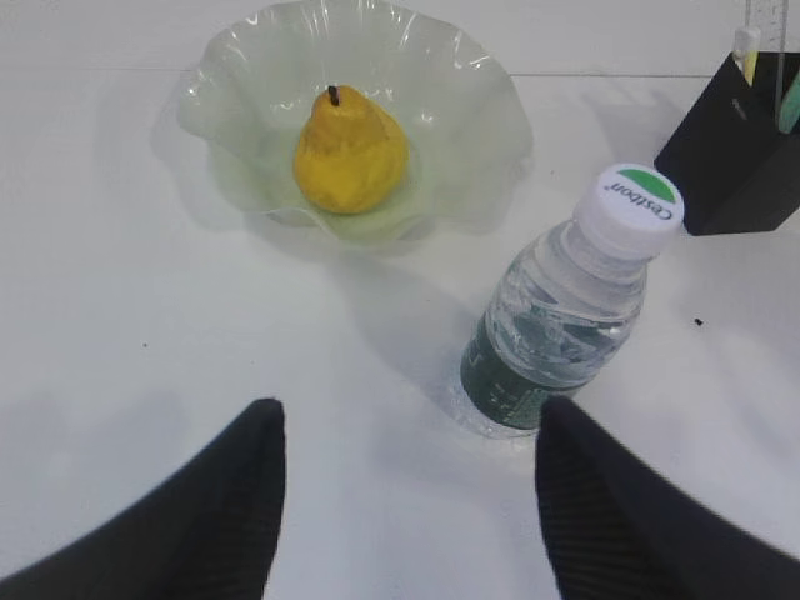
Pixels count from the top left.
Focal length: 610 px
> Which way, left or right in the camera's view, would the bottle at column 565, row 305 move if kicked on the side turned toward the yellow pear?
right
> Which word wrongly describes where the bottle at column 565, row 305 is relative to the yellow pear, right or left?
left
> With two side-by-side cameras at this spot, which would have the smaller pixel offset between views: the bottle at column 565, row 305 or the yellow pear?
the yellow pear
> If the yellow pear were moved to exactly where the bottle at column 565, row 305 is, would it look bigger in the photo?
yes
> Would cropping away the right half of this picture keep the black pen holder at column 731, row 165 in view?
no
